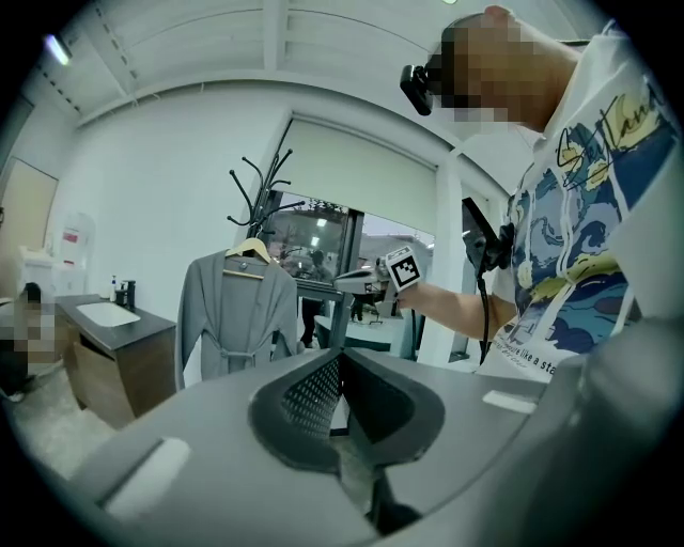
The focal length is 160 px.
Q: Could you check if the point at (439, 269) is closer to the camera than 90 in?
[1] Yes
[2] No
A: 1
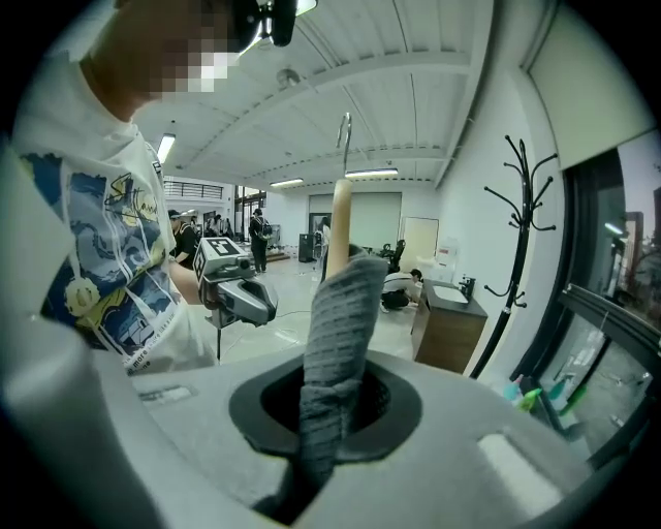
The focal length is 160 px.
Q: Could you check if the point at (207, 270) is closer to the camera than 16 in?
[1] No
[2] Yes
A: 2
